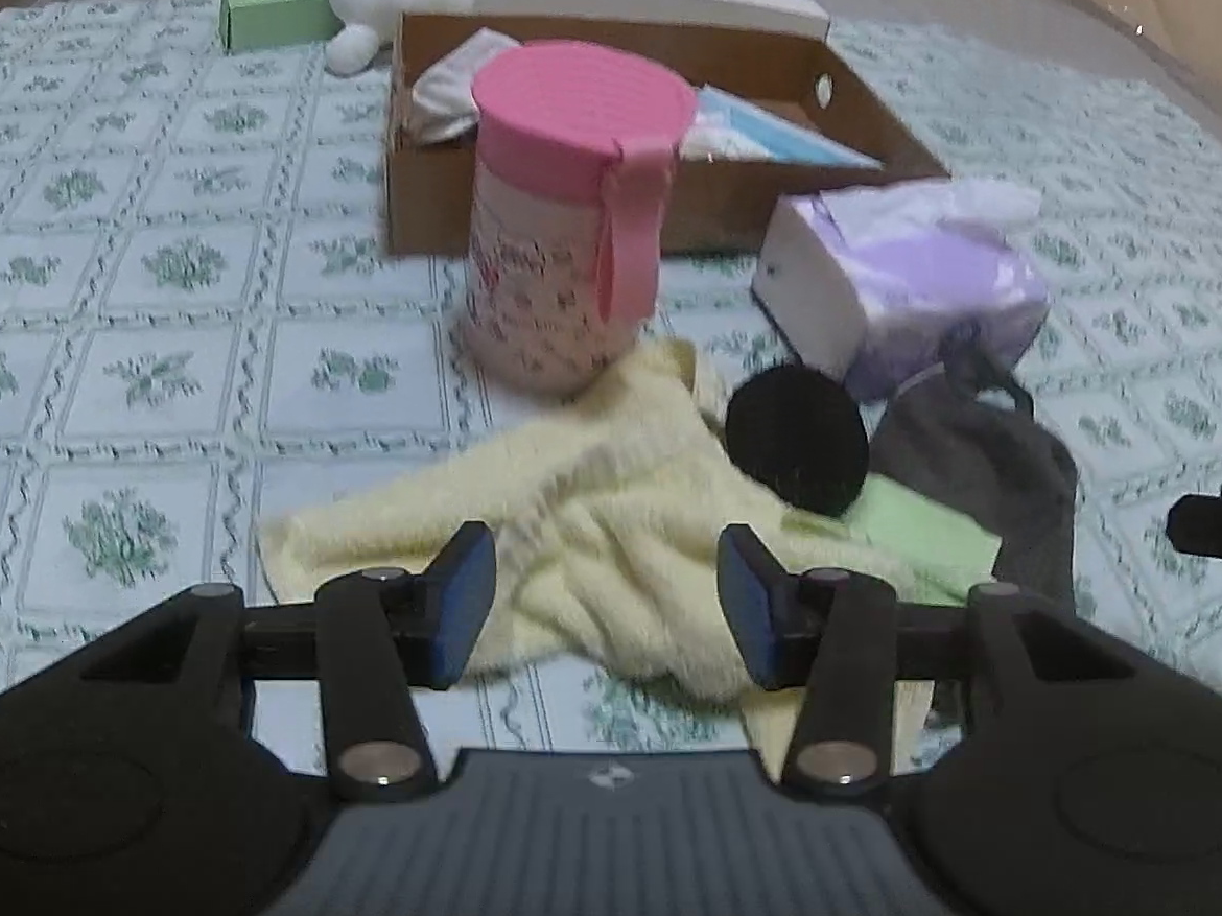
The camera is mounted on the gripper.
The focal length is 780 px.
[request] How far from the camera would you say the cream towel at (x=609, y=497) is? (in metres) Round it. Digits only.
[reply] 0.28
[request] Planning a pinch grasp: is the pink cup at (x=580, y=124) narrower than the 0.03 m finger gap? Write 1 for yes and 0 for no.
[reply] 0
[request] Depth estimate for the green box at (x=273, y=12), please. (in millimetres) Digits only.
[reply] 577
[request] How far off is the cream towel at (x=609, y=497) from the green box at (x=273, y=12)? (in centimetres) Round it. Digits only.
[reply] 54
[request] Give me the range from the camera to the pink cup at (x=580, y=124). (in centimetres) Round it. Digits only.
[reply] 28
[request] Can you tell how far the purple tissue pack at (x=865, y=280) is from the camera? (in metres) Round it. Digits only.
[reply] 0.35
